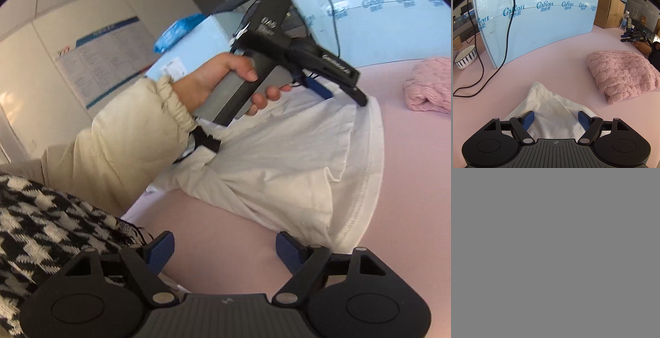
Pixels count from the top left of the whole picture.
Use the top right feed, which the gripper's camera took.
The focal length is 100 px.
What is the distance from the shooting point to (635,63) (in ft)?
0.63

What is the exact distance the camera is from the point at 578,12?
10.55 inches

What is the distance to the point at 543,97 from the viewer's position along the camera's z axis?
0.572ft

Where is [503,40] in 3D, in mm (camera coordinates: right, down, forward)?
(-128, -118, 187)

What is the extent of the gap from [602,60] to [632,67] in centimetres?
9.6

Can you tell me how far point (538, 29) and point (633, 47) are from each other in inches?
20.95

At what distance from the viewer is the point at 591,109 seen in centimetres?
17.6

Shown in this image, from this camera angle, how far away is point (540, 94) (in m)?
0.18

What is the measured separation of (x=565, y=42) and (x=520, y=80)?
8.53 inches

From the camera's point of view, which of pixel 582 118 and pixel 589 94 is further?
pixel 589 94

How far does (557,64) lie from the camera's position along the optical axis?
245mm

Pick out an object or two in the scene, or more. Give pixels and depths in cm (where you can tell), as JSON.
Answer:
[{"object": "striped bowl", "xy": [465, 56]}, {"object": "white garment", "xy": [551, 113], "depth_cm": 15.7}, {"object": "black cable", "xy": [482, 72]}, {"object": "pink table", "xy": [556, 64], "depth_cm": 24.4}, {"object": "folded pink knit sweater", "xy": [623, 74], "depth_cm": 18.5}, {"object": "light blue printed board", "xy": [535, 28], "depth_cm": 22.5}]

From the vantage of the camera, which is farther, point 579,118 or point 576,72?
point 576,72

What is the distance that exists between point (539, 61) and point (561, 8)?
0.19 metres

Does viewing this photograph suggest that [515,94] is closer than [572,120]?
No

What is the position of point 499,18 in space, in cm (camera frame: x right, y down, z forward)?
(-12.5, -15.2, 13.9)

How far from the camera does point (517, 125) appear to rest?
0.272 ft

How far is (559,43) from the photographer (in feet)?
1.03
